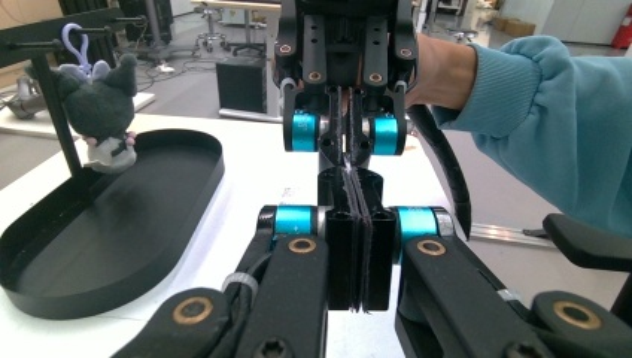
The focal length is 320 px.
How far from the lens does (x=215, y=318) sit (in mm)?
51

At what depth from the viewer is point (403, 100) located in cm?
14.9

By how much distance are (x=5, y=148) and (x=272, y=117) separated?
140.7 cm

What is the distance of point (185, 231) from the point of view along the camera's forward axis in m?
0.327

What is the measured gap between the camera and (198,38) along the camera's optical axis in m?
3.372

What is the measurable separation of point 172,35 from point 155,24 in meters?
0.336

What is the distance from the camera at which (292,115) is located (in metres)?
0.144

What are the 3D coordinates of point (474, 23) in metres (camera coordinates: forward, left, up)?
(3.749, -1.849, 1.818)

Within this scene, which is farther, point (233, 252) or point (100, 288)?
point (233, 252)

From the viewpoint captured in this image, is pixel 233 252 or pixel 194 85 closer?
pixel 233 252

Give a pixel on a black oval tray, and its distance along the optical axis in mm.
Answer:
(112, 246), 326 mm

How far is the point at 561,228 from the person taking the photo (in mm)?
394

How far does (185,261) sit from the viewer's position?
31.7cm

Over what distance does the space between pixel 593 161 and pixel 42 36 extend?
0.464 meters

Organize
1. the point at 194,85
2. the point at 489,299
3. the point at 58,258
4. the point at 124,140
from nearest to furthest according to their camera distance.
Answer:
the point at 489,299 → the point at 58,258 → the point at 124,140 → the point at 194,85

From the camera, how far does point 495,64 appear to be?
23.8cm

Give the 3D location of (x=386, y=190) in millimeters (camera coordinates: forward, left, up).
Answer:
(448, -97, -16)

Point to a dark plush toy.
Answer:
(100,112)

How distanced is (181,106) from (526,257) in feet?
7.035
